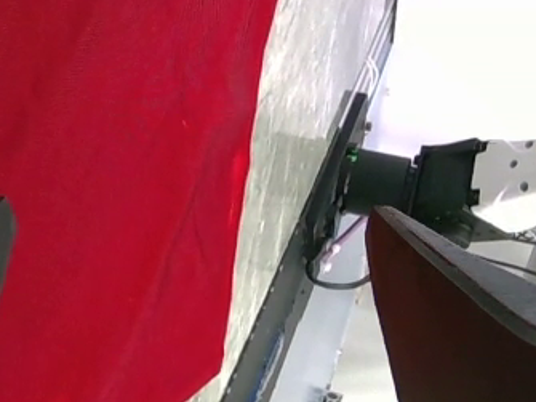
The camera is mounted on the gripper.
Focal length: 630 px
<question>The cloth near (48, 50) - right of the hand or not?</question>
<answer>No</answer>
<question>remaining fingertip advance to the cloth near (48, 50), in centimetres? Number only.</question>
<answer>3.8</answer>
